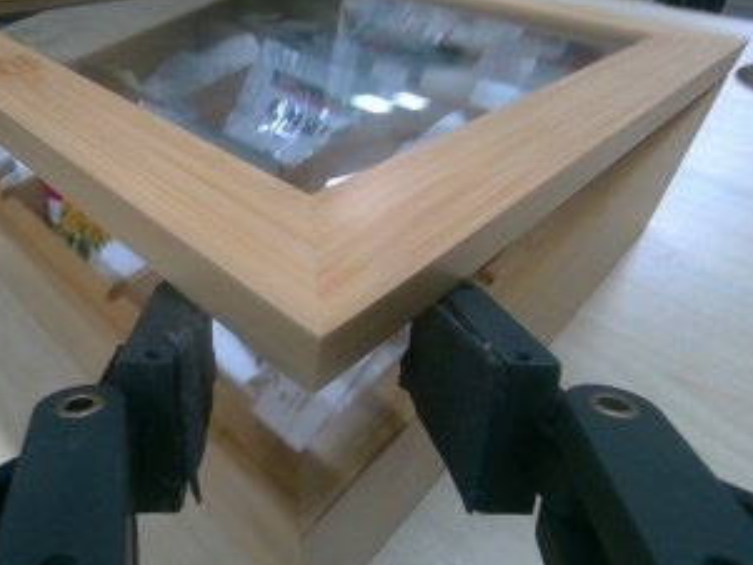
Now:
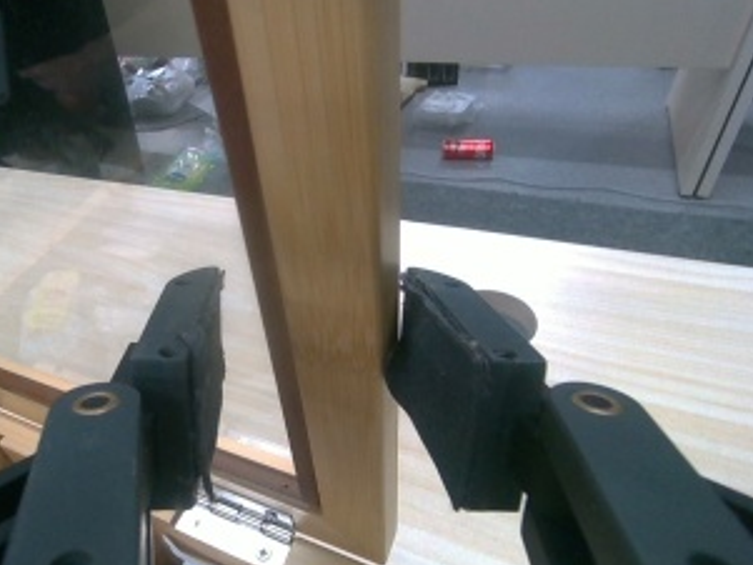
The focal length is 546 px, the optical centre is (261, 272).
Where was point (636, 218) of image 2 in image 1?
out of view
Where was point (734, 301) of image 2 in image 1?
out of view
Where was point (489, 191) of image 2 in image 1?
hidden
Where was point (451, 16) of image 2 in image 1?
out of view
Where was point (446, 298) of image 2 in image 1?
on the gripper
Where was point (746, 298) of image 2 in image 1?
out of view
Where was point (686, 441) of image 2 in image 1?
out of view
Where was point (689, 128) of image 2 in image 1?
out of view
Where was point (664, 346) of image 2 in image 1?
out of view
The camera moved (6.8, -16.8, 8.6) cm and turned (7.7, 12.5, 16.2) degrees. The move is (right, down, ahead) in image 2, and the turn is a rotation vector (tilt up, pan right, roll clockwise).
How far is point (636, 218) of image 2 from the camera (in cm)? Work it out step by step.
In image 1: out of view, so can't triangulate
Depth ≈ 133.5 cm
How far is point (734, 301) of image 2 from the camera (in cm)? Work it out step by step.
In image 1: out of view, so can't triangulate
Depth ≈ 30.2 cm
